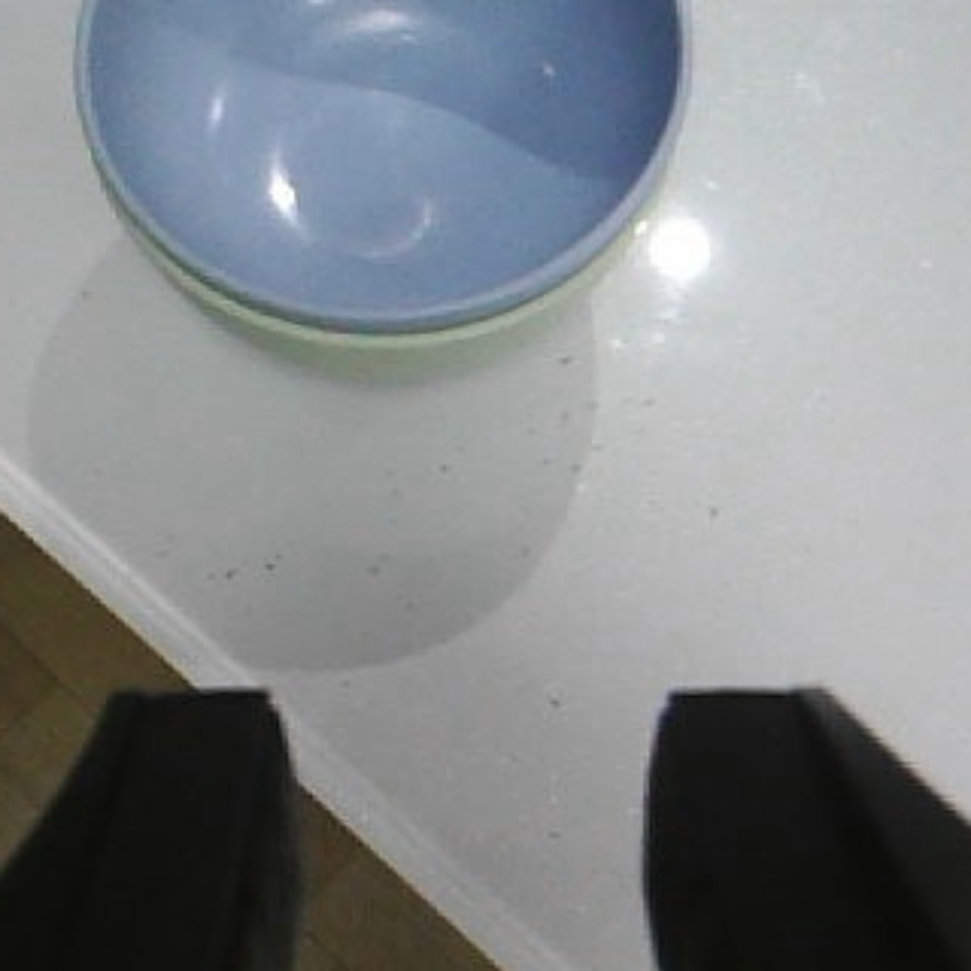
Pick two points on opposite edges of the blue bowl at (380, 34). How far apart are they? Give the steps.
Physical size ≈ 13.4 cm
Edges: (80, 68), (684, 68)
Apparent size = 684 - 80 = 604 px
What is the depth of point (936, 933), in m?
0.079
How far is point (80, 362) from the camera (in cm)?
37.7
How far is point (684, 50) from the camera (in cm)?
32.6
